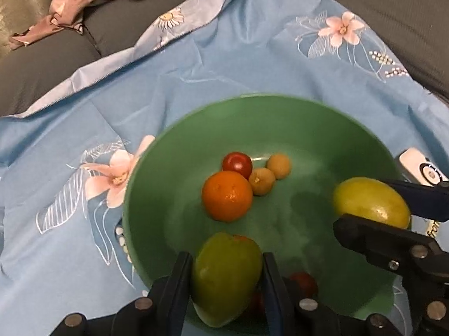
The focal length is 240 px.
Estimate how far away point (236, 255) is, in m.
0.100
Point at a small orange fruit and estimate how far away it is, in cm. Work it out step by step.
Location: (227, 192)
Edge pixels: (214, 173), (239, 217)
Size in the image = √((239 - 214)² + (217 - 173)²) = 51 px
Physical size ≈ 4.3 cm
Depth = focal length × physical size / size in the image = 240 × 4.3 / 51 = 20.2 cm
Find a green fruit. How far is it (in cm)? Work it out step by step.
Location: (228, 261)
Edge pixels: (193, 268), (253, 292)
Size in the image = √((253 - 193)² + (292 - 268)²) = 65 px
Physical size ≈ 2.8 cm
Depth = focal length × physical size / size in the image = 240 × 2.8 / 65 = 10.3 cm
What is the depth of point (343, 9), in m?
0.381
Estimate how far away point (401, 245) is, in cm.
7.6
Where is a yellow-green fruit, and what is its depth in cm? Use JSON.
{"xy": [362, 197], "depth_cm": 10.3}
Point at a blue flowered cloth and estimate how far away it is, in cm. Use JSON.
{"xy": [30, 207], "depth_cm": 24.9}
